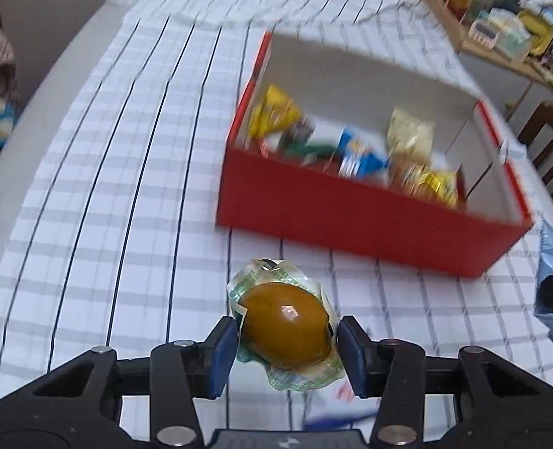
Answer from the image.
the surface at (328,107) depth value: 46.3 centimetres
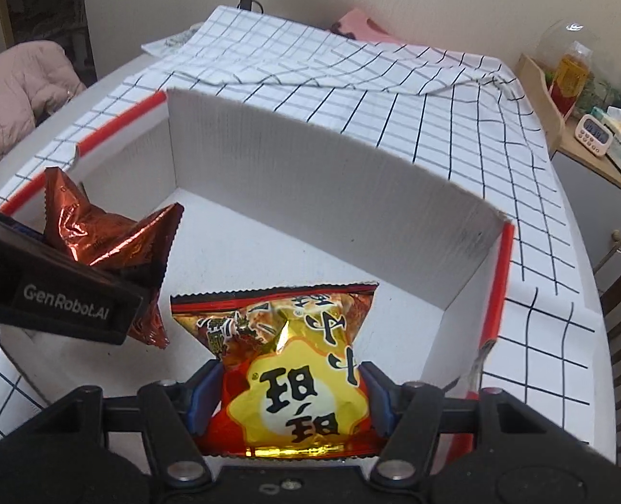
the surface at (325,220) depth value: 28.1 centimetres
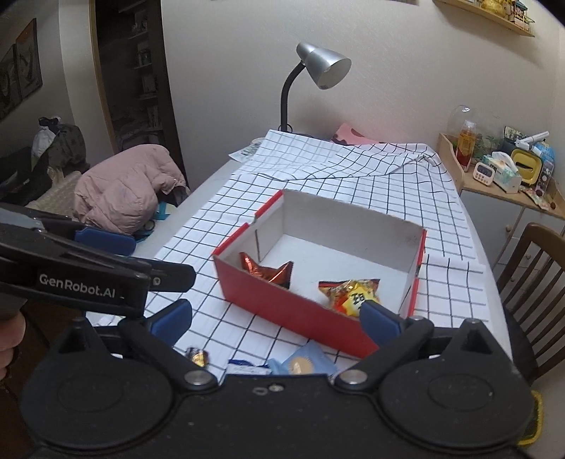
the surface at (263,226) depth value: 47.6 centimetres
